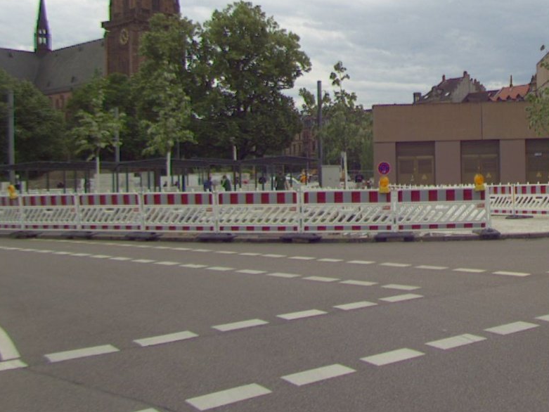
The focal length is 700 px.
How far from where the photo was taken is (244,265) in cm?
1137

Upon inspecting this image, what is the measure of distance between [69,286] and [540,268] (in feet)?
20.8

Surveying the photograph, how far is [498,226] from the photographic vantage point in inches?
696

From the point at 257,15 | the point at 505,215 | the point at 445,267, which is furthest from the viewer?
the point at 257,15

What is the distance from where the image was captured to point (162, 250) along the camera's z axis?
14.5m

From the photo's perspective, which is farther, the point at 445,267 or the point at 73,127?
the point at 73,127

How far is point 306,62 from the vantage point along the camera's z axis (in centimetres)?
7636

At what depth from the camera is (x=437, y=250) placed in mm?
12510

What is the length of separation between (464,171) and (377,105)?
5050mm

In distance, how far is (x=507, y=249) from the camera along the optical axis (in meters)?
12.2

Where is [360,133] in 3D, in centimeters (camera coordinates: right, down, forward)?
(317, -253, 2525)

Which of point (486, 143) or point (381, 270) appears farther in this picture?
point (486, 143)

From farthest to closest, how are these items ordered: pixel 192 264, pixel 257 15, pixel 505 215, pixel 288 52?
pixel 257 15 > pixel 288 52 > pixel 505 215 > pixel 192 264

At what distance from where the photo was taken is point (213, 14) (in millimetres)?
76089

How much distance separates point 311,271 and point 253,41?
70.5 meters

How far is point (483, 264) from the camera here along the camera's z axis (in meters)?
10.3

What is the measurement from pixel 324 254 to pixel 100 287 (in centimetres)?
429

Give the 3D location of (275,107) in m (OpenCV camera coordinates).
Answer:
(0.20, -10.48, 78.22)

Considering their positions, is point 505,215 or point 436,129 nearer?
point 505,215

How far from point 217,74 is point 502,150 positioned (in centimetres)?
5023

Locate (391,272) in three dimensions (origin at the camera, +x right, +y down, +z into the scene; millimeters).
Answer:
(1657, 908, 9833)

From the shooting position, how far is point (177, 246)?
50.9ft

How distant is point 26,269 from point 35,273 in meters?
0.58
